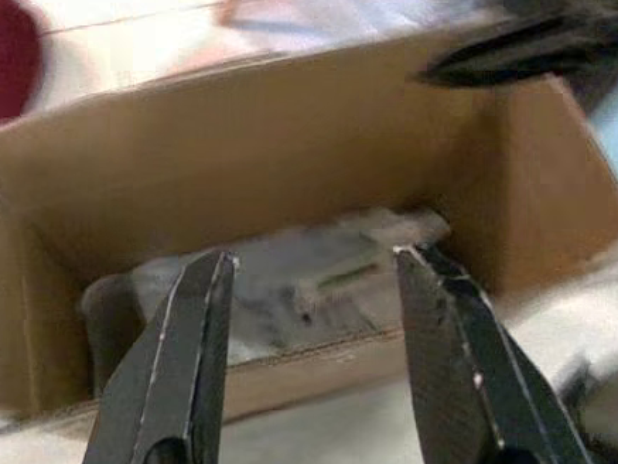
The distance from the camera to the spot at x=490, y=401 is 7.3 centimeters.
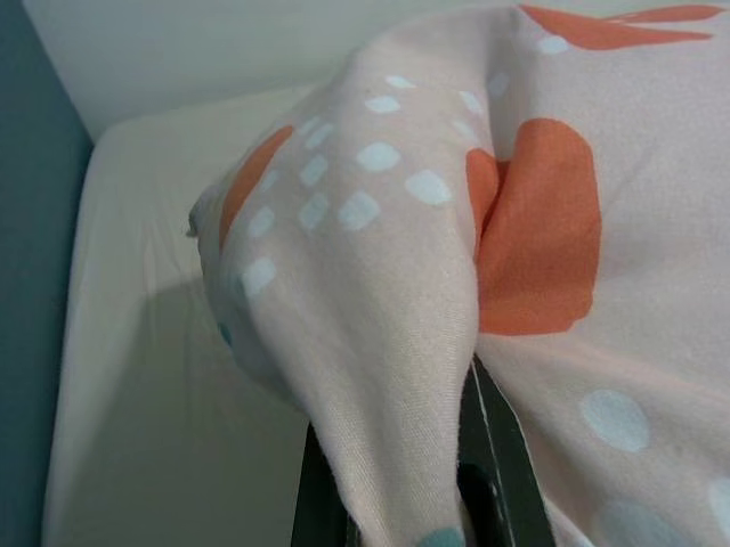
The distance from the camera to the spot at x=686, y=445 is 7.5 centimeters.
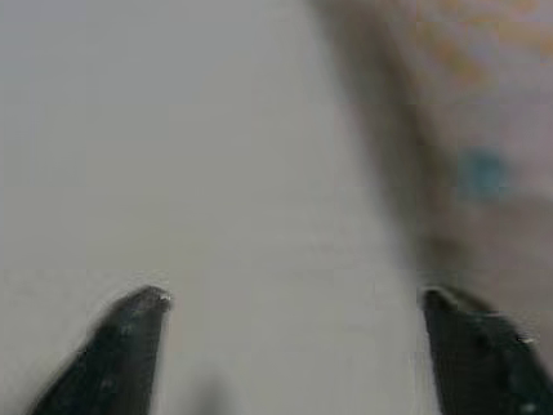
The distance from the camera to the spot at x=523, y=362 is 7.9 centimeters.
